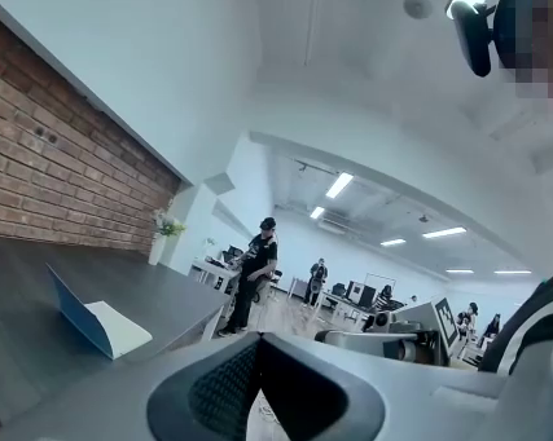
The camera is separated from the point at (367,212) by 4.42 m.
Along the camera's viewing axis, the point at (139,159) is 1.00 m out.
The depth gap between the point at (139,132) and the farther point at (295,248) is 4.11 m.
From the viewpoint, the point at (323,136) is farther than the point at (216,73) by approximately 0.40 m.
